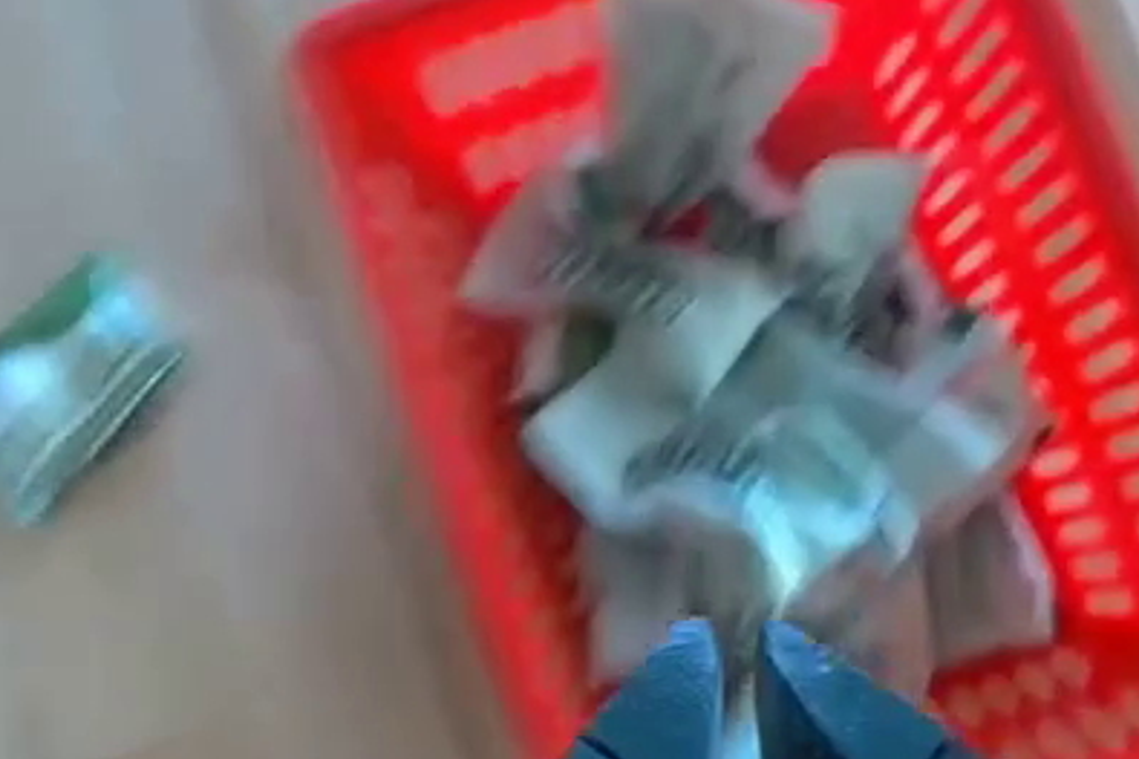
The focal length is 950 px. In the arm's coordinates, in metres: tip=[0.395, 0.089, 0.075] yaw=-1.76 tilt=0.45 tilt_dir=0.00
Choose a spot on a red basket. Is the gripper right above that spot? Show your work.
Red basket: at (454, 70)
Where the gripper would land: (744, 624)
Error right in the image ≈ -0.047 m
Error up in the image ≈ 0.094 m
Image right, in the arm's axes = (cos(yaw), sin(yaw)) = (cos(-1.76), sin(-1.76)) = (-0.188, -0.982)
Image up, in the arm's axes = (-sin(yaw), cos(yaw)) = (0.982, -0.188)
Move = error right · image right + error up · image up = -0.047 · (-0.188, -0.982) + 0.094 · (0.982, -0.188) = (0.101, 0.028) m
New position = tip + move = (0.395, 0.089) + (0.101, 0.028) = (0.496, 0.117) m
Distance to move = √(0.101² + 0.028²) = 0.105 m
Lined up (within 0.02 m)? 0.105 ≥ 0.02, so no
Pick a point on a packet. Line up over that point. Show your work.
Packet: at (38, 402)
Where the gripper would land: (744, 624)
Error right in the image ≈ -0.144 m
Error up in the image ≈ 0.045 m
Image right, in the arm's axes = (cos(yaw), sin(yaw)) = (cos(-1.76), sin(-1.76)) = (-0.188, -0.982)
Image up, in the arm's axes = (-sin(yaw), cos(yaw)) = (0.982, -0.188)
Move = error right · image right + error up · image up = -0.144 · (-0.188, -0.982) + 0.045 · (0.982, -0.188) = (0.071, 0.133) m
New position = tip + move = (0.395, 0.089) + (0.071, 0.133) = (0.466, 0.222) m
Distance to move = √(0.071² + 0.133²) = 0.151 m
Lined up before the move (within 0.02 m)? 0.151 ≥ 0.02, so no
